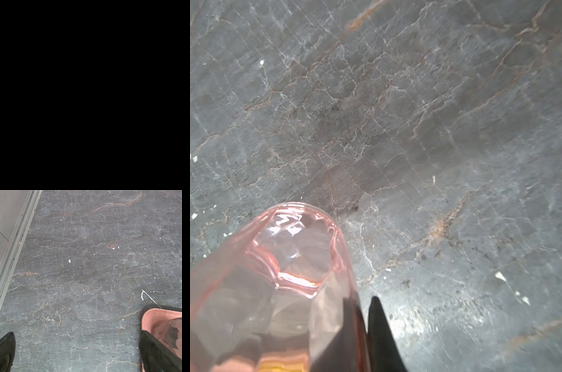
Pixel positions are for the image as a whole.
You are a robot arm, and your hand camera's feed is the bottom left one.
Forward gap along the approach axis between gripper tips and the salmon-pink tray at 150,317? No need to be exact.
15 centimetres.
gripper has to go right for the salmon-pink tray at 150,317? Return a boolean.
True
